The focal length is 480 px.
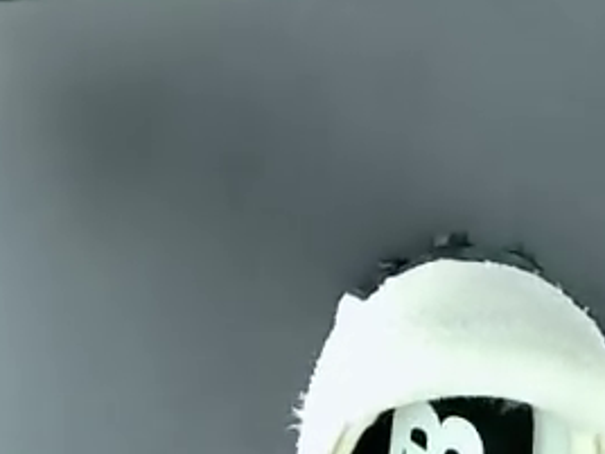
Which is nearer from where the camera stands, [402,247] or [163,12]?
[402,247]

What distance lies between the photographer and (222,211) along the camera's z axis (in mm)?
197

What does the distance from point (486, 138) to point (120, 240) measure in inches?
6.40

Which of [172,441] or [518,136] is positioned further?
[172,441]

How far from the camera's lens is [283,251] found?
0.187m

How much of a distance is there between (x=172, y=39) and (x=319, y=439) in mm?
201

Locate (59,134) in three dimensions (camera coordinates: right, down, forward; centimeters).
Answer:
(-13.4, -5.6, 23.2)

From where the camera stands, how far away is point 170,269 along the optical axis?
20.0 cm

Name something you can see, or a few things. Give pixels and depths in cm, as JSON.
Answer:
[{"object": "black insole", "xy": [439, 446], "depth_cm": 12.4}]

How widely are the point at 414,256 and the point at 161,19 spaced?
0.178m

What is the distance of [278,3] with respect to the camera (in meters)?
0.208

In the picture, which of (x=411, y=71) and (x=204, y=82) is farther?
(x=204, y=82)

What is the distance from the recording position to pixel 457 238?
17.0cm

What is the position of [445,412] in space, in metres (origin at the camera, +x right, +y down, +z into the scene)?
(0.041, 0.053, 0.125)

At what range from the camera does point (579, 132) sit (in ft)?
0.539

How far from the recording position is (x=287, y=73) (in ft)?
0.655

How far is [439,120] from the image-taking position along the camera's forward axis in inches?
7.06

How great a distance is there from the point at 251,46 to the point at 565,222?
0.154 m
